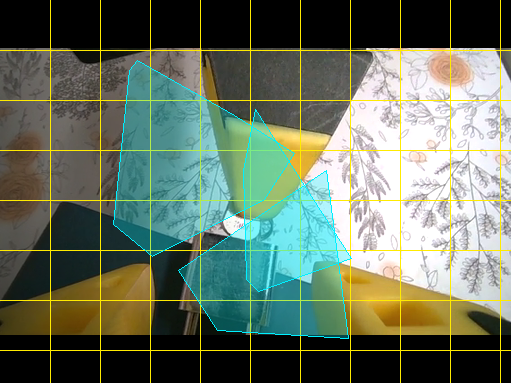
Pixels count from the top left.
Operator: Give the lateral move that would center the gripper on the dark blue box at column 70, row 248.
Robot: Probably 6.3 cm left.
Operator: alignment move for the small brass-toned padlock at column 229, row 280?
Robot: Adjust 0.1 cm left and 1.9 cm down.
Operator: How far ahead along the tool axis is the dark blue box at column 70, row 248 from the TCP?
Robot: About 3.6 cm, forward only.
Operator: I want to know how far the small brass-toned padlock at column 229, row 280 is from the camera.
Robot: Close to 11.8 cm.
